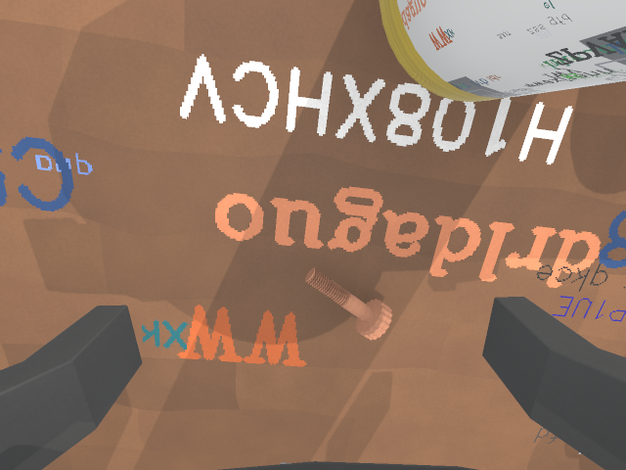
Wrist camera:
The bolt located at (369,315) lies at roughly 0.111m from the camera.
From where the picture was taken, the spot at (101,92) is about 0.092m away.
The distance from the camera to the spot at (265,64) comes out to 0.091m.
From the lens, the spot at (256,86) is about 0.093m away.
